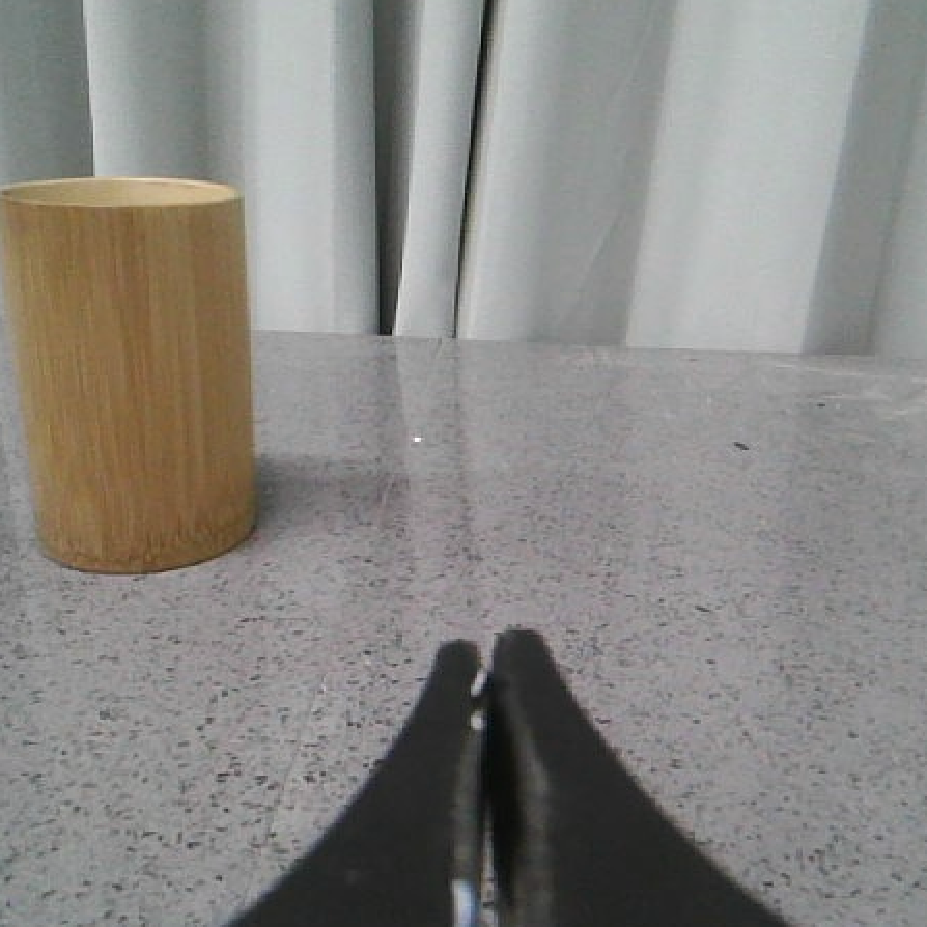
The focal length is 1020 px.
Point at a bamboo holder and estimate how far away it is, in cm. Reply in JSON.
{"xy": [131, 372], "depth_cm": 33.6}
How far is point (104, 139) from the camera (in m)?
0.65
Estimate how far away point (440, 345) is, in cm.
67.2
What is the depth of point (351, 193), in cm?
66.6
